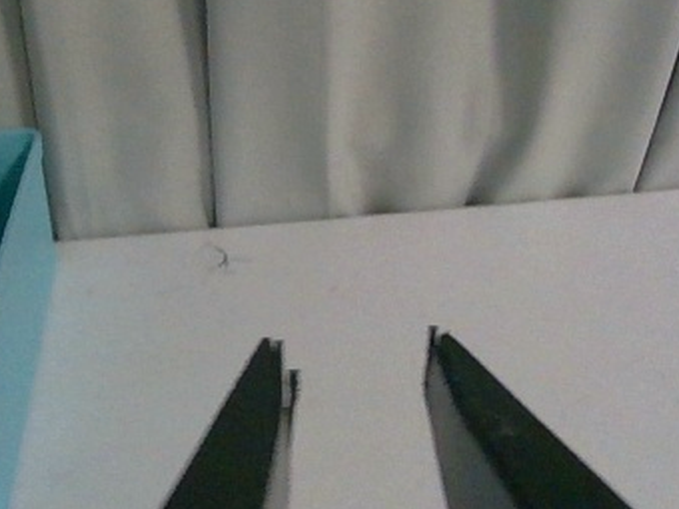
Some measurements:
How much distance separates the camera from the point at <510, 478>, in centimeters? around 7.7 cm
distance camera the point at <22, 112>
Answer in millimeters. around 499 mm
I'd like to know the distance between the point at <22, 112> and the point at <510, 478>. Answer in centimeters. around 49.0 cm
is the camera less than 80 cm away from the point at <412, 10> yes
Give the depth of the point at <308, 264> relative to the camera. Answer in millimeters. around 562 mm
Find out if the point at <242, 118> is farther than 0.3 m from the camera yes
